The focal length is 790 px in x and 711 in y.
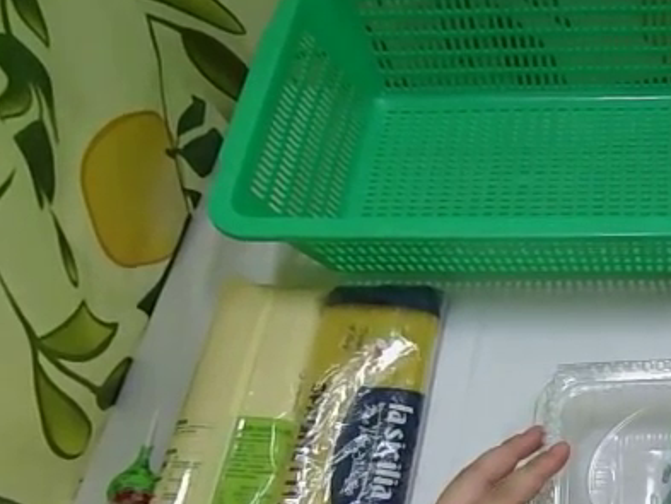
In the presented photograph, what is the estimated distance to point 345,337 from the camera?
55.4 centimetres

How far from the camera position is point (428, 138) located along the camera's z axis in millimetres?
687

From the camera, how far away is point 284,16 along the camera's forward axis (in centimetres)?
65.6

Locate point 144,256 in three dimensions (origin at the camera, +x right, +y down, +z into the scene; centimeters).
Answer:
(-13.0, 0.8, 66.9)

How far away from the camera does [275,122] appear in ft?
2.064

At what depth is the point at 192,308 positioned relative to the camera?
2.173 feet

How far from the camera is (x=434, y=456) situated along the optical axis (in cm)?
52.0

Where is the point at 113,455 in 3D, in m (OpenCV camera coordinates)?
(-0.142, 0.153, 0.592)

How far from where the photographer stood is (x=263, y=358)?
0.583 m

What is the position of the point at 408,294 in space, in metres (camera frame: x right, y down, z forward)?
(0.048, 0.032, 0.573)

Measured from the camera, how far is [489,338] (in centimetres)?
55.9

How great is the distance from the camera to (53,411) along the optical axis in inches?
20.34
